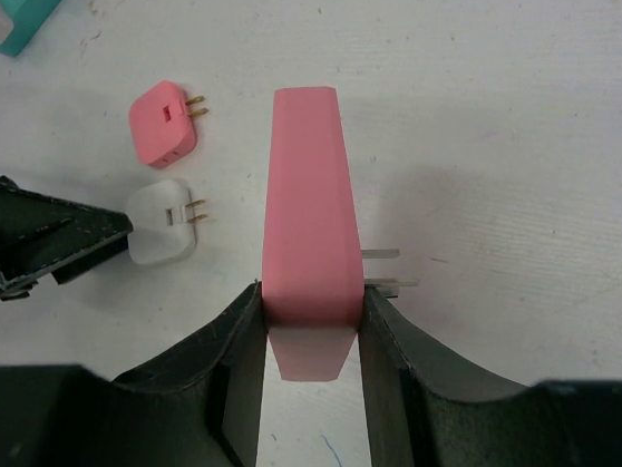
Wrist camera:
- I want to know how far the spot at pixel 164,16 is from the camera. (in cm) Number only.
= 41.0
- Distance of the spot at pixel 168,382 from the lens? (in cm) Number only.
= 7.0
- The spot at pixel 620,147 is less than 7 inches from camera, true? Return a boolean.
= False
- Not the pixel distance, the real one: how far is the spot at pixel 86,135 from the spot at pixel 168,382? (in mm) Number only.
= 434
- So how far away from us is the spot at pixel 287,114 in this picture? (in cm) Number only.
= 16.9
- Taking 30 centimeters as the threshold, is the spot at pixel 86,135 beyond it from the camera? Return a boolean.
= True
